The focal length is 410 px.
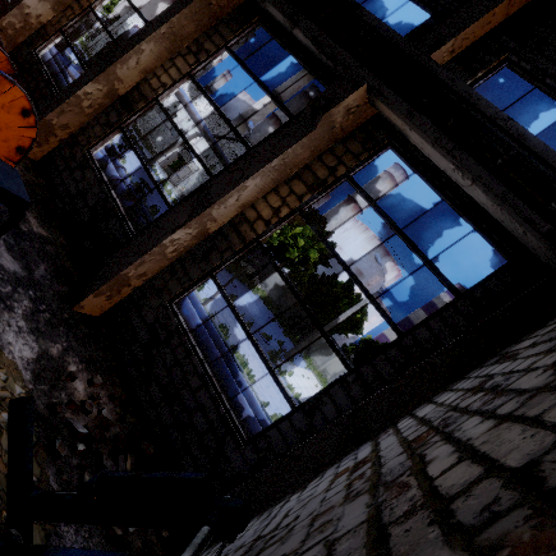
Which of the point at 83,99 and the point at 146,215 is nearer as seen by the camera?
the point at 83,99

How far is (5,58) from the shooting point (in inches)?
205

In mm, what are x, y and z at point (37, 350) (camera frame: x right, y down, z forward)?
(-3579, 1061, 5818)

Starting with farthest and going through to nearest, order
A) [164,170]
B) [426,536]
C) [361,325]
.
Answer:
[361,325]
[164,170]
[426,536]

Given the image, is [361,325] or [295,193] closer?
[295,193]

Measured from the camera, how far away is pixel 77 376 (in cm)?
607

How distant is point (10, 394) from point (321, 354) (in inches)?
1763

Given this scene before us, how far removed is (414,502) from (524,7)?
29.9 feet

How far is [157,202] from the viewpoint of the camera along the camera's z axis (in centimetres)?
2431

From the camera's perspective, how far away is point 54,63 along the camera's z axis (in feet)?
49.2

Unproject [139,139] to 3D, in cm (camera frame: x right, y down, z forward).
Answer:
(-1315, -1317, 3641)

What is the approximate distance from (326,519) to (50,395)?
4.54 metres

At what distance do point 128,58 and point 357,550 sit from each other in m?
9.86

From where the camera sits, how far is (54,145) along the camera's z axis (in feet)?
30.3

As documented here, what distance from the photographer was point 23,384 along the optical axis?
16.5 ft

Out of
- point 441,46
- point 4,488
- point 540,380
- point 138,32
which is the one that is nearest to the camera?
point 540,380

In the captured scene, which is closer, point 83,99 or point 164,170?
point 83,99

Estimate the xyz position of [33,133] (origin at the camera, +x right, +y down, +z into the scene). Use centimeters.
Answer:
(-360, -213, 547)

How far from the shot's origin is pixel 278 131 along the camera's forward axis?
8.09m

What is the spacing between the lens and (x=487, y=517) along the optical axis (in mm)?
1334

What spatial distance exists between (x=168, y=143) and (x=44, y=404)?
1439 inches

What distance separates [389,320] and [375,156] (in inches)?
117

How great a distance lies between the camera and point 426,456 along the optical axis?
261 cm
